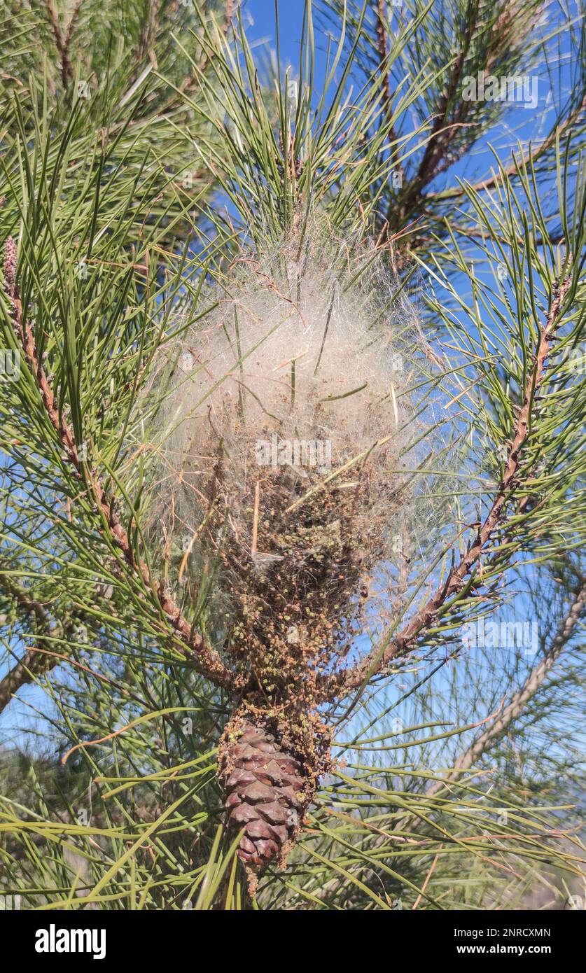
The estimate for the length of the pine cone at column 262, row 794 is 7.0 centimetres.
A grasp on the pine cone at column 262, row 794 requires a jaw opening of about 4.1 centimetres.
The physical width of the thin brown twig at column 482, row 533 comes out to 0.7 centimetres.
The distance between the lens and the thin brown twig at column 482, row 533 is 59.6 centimetres.
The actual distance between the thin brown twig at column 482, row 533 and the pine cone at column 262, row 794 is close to 18.5 centimetres.
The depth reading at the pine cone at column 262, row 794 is 54.5 centimetres.
